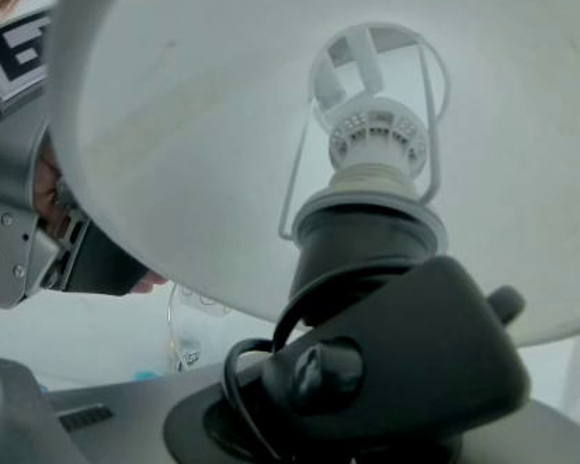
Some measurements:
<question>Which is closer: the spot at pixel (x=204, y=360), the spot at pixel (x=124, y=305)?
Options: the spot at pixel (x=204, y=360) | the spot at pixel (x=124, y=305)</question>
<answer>the spot at pixel (x=124, y=305)</answer>
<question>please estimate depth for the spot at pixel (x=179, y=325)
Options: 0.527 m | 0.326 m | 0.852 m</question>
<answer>0.527 m</answer>
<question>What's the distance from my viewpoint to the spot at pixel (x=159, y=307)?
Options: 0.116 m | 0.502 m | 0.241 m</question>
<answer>0.502 m</answer>
